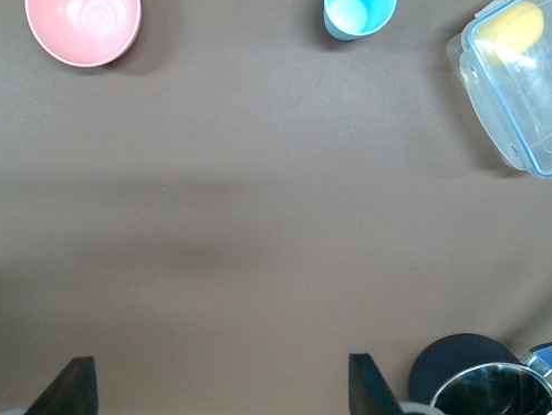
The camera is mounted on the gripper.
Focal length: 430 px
With the spot at pixel (522, 122) set to zero depth, the spot at pixel (158, 294) sits at 10.5 cm.
The spot at pixel (370, 275) sits 59.4 cm from the camera.
The spot at pixel (243, 124) has a depth from the camera of 55.3 cm.
The photo places the spot at pixel (23, 205) at a depth of 56.7 cm.
